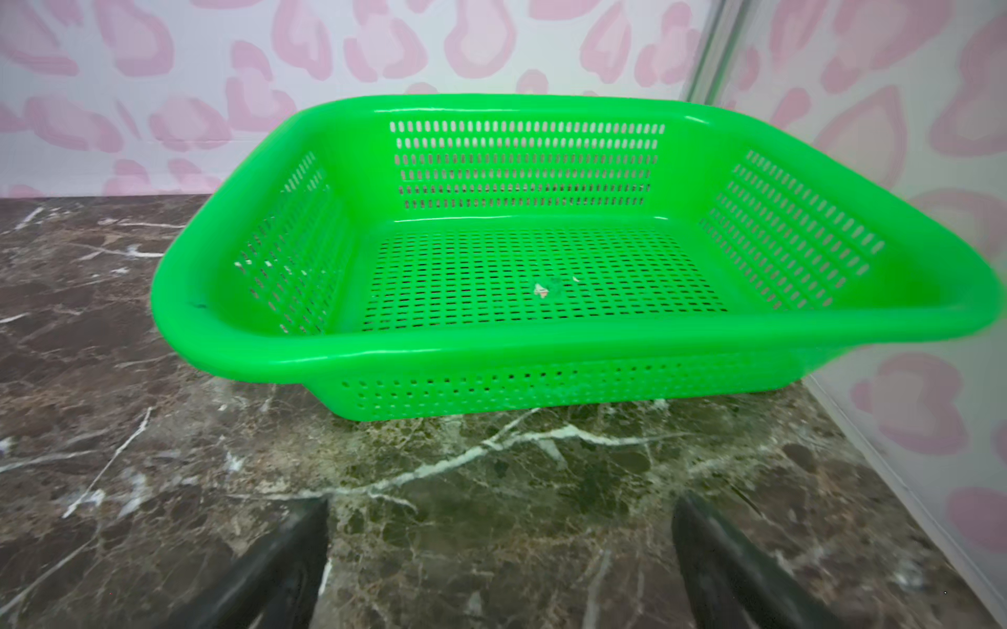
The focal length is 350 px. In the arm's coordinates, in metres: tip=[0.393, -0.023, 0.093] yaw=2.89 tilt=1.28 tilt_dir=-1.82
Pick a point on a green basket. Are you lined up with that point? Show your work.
Green basket: at (446, 254)
Going straight down, the gripper lands at: (493, 591)
Gap right in the picture ≈ -0.043 m
Gap up in the picture ≈ 0.218 m
Picture right, in the arm's axes = (cos(yaw), sin(yaw)) = (cos(2.89), sin(2.89)) = (-0.969, 0.249)
Picture up, in the arm's axes = (-sin(yaw), cos(yaw)) = (-0.249, -0.969)
Move = gap right × picture right + gap up × picture up = -0.043 × (-0.969, 0.249) + 0.218 × (-0.249, -0.969) = (-0.013, -0.222) m
New position = tip + move = (0.393, -0.023) + (-0.013, -0.222) = (0.380, -0.245) m
Distance to move = √((-0.013)² + (-0.222)²) = 0.222 m
Lined up (within 0.02 m)? 0.222 ≥ 0.02, so no
